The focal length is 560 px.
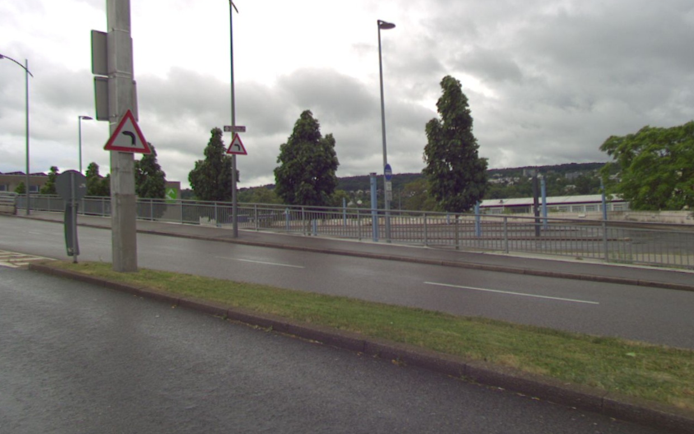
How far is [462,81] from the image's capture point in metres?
16.0

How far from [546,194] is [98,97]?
44.0 metres

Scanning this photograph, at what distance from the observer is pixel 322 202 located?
20.0 meters

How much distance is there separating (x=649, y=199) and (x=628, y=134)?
6.02 m

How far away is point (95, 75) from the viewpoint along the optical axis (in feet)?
30.9

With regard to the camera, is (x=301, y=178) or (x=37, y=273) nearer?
(x=37, y=273)

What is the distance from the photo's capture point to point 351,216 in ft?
58.6

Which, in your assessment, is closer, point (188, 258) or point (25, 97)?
point (188, 258)

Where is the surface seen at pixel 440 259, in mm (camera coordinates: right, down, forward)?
(2323, 1020, 13872)

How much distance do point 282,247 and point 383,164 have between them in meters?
4.56

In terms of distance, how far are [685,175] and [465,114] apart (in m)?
41.6

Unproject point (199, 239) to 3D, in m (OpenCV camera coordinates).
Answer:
(-5.01, 0.71, 19.32)

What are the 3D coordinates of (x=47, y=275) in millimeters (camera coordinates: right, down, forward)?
(-5009, 929, 9583)

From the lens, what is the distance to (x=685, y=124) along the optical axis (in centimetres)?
4801

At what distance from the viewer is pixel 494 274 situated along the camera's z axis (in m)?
12.3

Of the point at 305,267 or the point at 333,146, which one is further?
the point at 333,146

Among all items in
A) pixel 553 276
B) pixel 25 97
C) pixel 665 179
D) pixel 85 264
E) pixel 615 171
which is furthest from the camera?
pixel 615 171

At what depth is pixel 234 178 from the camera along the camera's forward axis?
24.3 meters

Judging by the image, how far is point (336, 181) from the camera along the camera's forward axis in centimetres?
2068

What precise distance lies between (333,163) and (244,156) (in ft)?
11.0

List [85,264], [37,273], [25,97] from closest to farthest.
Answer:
[37,273] → [85,264] → [25,97]

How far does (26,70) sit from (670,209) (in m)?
48.1

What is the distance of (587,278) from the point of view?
11.6 meters
